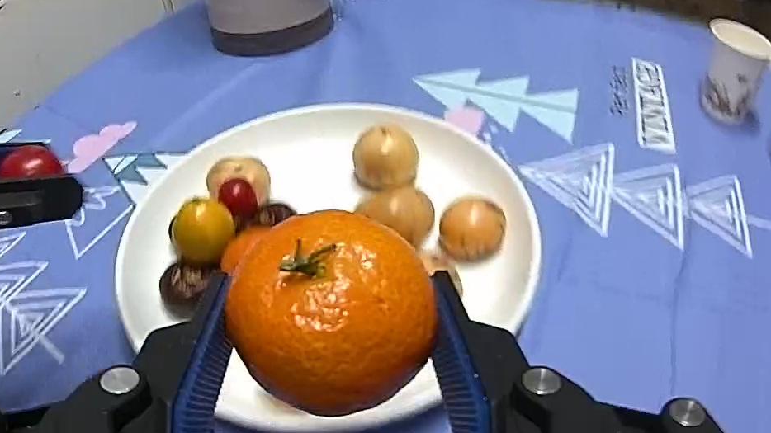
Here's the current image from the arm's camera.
The orange tangerine at 330,312 has a width of 0.043 m.
Comparing how far the plate at 510,211 and the orange tangerine at 330,312 are from the camera, the nearer is the orange tangerine.
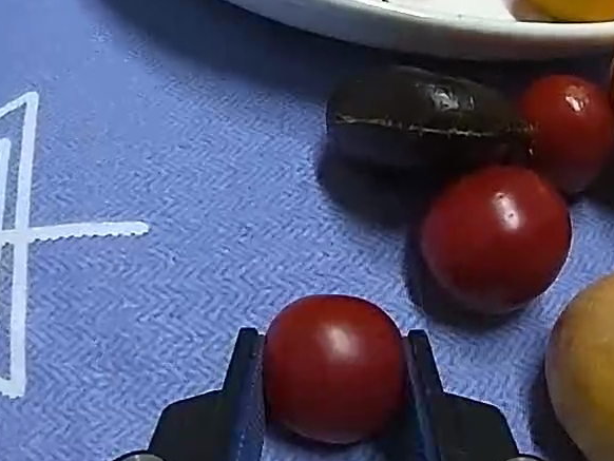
The dark oblong fruit at 422,119 has a width of 0.022 m.
Comparing how far the small red tomato at 334,383 and the dark oblong fruit at 422,119 are from the camera, the nearer is the small red tomato.
